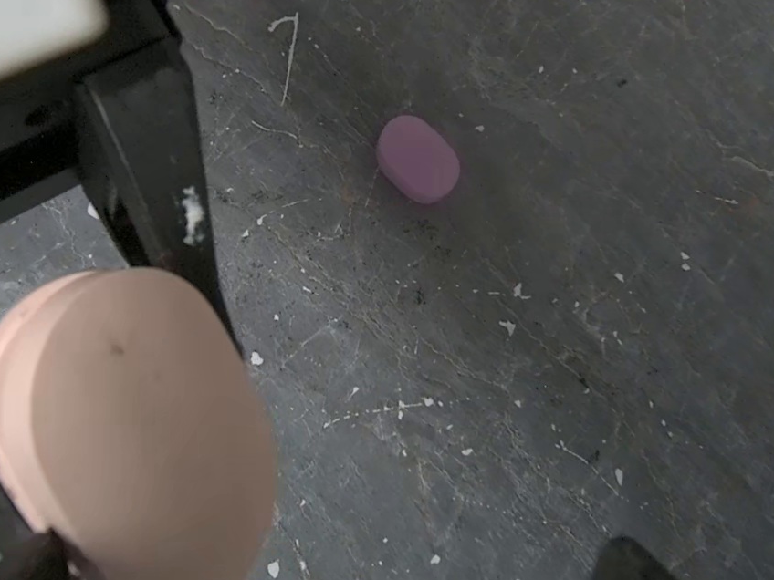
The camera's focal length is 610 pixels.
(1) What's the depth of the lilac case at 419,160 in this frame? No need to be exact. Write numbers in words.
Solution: forty centimetres
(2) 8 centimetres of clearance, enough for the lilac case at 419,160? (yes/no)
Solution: yes
